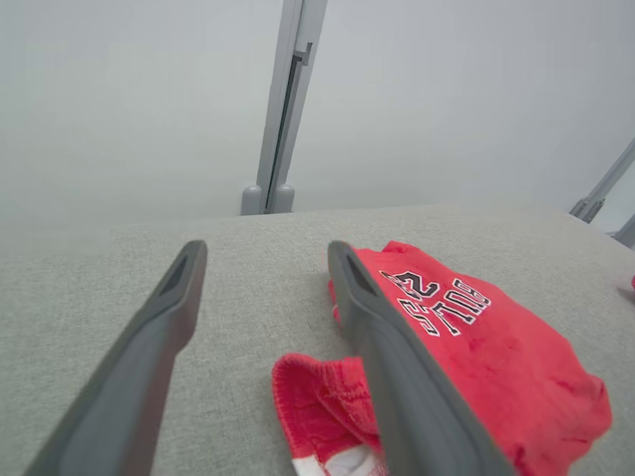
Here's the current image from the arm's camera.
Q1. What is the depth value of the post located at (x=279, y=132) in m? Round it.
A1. 0.59 m.

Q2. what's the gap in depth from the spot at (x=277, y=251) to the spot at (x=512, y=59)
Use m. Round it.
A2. 0.38 m.

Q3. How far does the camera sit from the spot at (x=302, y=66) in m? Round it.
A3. 0.52 m.

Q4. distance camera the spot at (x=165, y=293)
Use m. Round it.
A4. 0.08 m.

